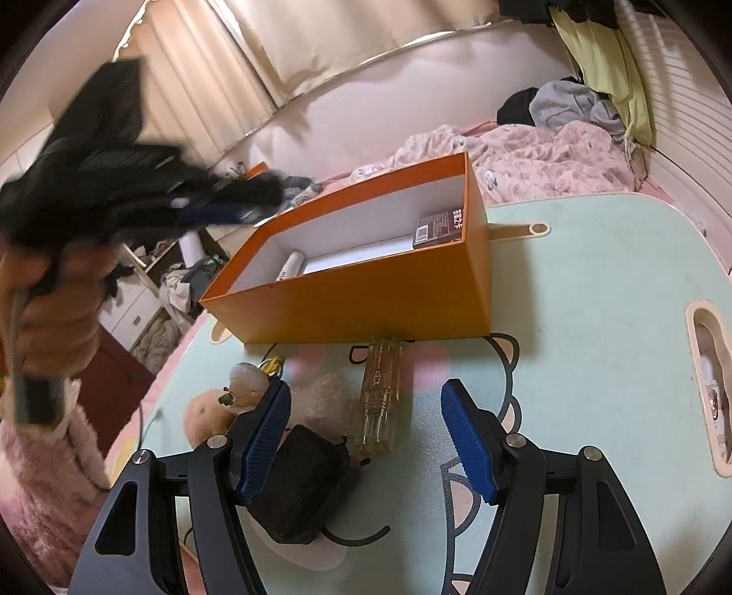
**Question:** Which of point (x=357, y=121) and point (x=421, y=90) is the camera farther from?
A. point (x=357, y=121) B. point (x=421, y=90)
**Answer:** A. point (x=357, y=121)

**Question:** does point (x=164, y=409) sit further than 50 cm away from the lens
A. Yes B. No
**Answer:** B. No

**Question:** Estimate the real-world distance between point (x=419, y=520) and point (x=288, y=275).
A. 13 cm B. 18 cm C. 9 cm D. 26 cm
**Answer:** D. 26 cm

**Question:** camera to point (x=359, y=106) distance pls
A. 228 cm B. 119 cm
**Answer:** B. 119 cm

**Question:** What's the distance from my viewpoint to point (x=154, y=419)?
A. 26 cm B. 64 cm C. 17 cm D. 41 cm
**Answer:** A. 26 cm

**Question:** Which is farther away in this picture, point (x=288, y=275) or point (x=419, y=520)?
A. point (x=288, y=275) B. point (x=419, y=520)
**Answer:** A. point (x=288, y=275)

